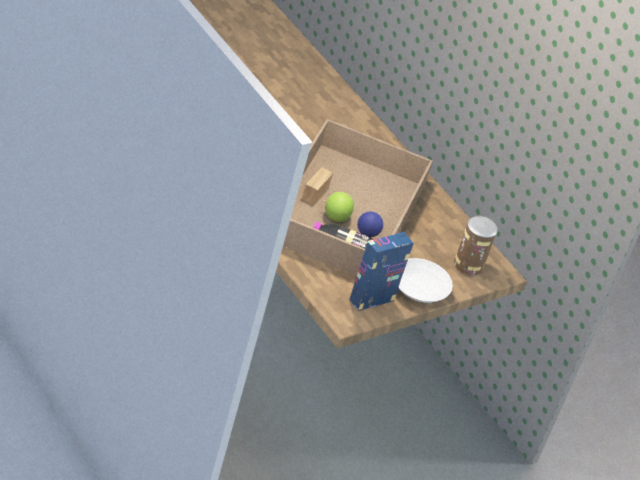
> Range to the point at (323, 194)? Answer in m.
4.03
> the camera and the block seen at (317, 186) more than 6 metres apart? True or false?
False
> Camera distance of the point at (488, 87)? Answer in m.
4.39
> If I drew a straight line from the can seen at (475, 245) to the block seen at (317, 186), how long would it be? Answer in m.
0.37
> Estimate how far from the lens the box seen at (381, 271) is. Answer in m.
3.72
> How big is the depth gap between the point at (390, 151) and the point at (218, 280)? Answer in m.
0.56
